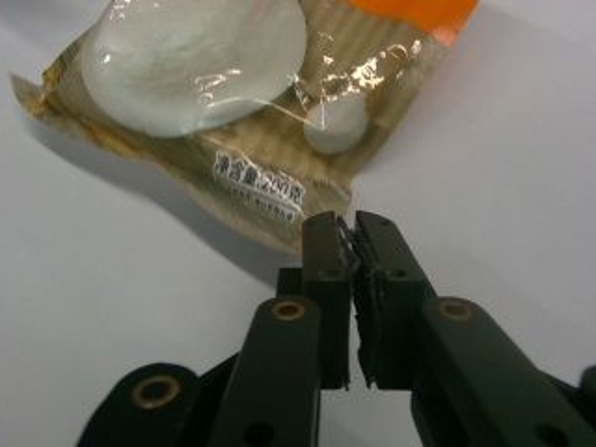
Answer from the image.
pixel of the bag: <243, 95>
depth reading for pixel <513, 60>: 19 cm
